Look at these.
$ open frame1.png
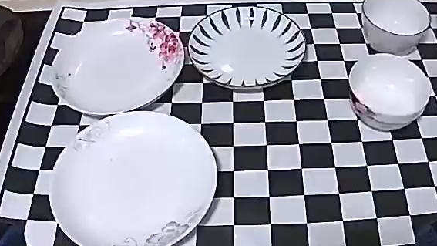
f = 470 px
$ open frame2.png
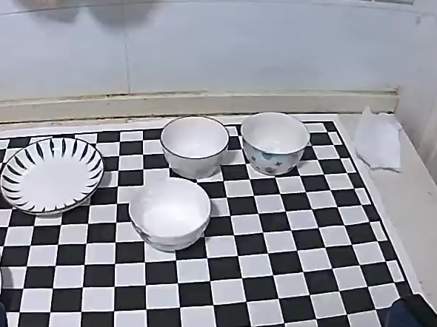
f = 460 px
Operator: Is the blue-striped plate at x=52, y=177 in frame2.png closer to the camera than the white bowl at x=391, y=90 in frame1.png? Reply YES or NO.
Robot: NO.
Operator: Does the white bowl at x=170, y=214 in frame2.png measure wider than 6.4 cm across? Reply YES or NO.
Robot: YES.
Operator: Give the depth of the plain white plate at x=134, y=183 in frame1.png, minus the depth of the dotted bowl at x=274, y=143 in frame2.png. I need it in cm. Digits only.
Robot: -17.2
